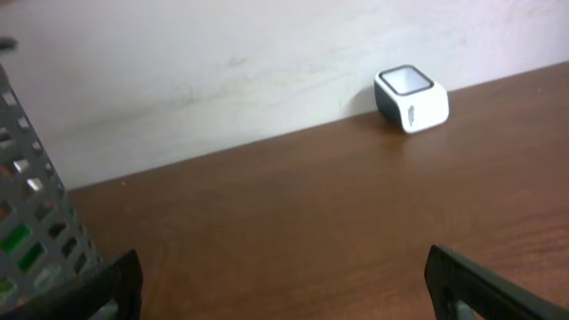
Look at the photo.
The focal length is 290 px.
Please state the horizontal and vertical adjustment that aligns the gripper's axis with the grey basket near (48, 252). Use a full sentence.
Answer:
The sideways and vertical offset from the gripper's axis to the grey basket near (48, 252) is 8.0 in left and 4.2 in down.
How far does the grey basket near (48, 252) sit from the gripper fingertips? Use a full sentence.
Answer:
From the fingertips, the distance to the grey basket comes to 10.1 in.
